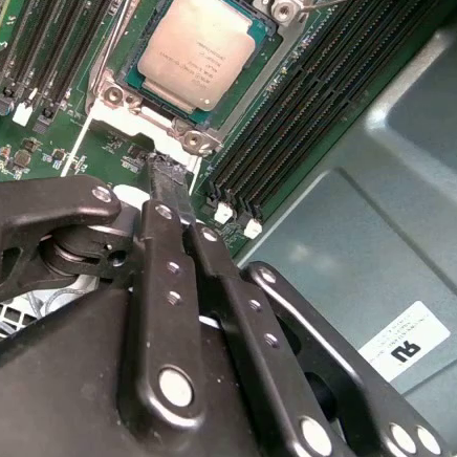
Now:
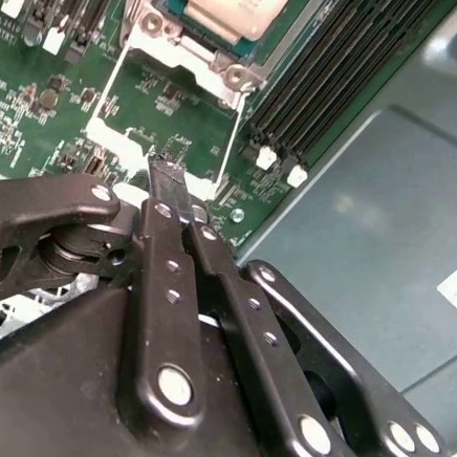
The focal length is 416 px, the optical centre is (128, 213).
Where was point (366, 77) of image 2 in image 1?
[315, 139]
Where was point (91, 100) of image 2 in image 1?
[61, 159]
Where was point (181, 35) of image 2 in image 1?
[141, 105]
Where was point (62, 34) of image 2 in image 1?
[30, 108]
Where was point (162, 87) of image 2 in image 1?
[127, 148]
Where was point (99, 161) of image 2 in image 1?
hidden
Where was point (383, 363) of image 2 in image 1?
hidden
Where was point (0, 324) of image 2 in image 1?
out of view
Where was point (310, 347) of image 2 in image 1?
on the gripper
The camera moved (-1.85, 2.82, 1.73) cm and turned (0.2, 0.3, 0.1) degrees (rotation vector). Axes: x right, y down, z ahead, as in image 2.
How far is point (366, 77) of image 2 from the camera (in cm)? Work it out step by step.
Match in image 1: (315, 139)
Lens distortion: small
Corrected for the turn = (315, 139) rotated by (-0.2, -0.3, -0.1) degrees = (312, 140)
Parallax in y = 140 - 77 = 63 px
Pixels from centre = 140 - 213 = -73 px
Depth = (focal length × move down - pixels from centre × move ahead) / parallax = (416 × 2.82 - (-73) × 1.73) / 63 = (1173.12 - (-126.29)) / 63 = 1299.41 / 63 = 20.6 cm
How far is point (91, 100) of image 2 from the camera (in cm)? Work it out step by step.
Match in image 1: (61, 159)
Lens distortion: small
Corrected for the turn = (61, 159) rotated by (-0.2, -0.3, -0.1) degrees = (59, 161)
Parallax in y = 161 - 100 = 61 px
Pixels from centre = 161 - 213 = -52 px
Depth = (focal length × move down - pixels from centre × move ahead) / parallax = (416 × 2.82 - (-52) × 1.73) / 61 = (1173.12 - (-89.96)) / 61 = 1263.08 / 61 = 20.7 cm
